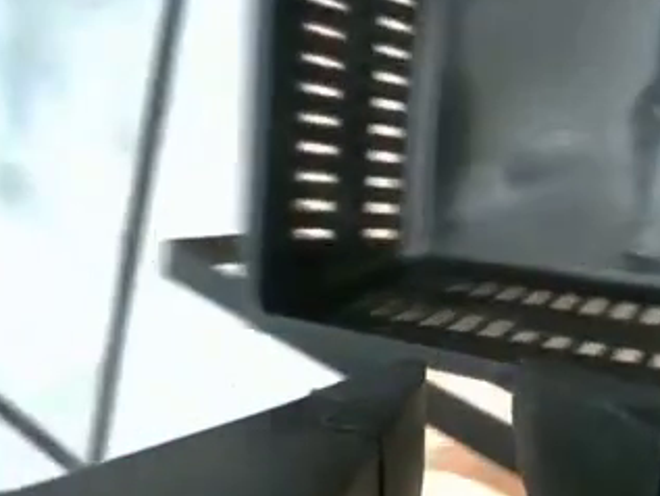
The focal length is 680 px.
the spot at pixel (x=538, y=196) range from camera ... 13.1 inches
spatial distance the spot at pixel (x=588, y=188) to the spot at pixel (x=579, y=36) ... 2.9 inches
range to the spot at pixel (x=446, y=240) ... 14.4 inches
